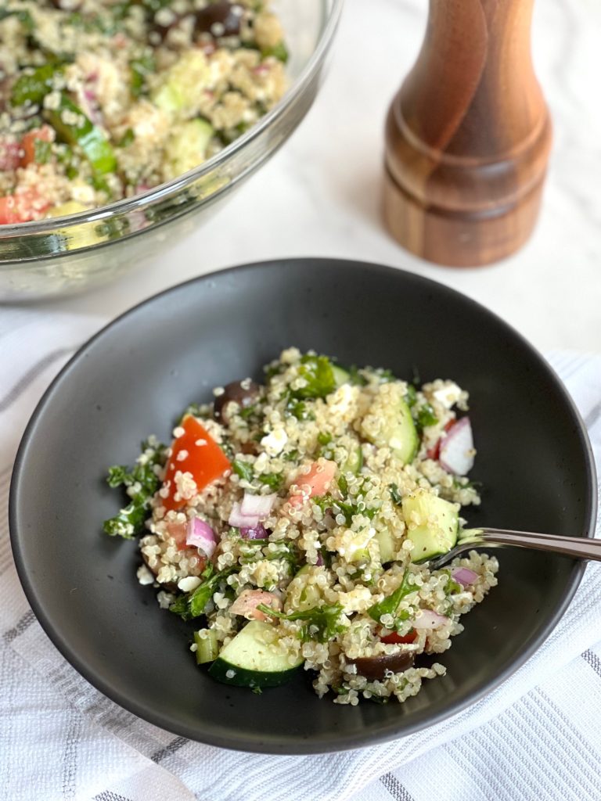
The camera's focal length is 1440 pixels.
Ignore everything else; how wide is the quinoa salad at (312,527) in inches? 5.5 inches
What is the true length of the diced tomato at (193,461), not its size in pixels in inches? 1.2 inches
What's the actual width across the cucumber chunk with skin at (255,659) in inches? 0.9 inches
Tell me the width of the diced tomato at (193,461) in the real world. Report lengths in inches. 0.8 inches
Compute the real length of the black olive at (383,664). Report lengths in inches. 0.9 inches
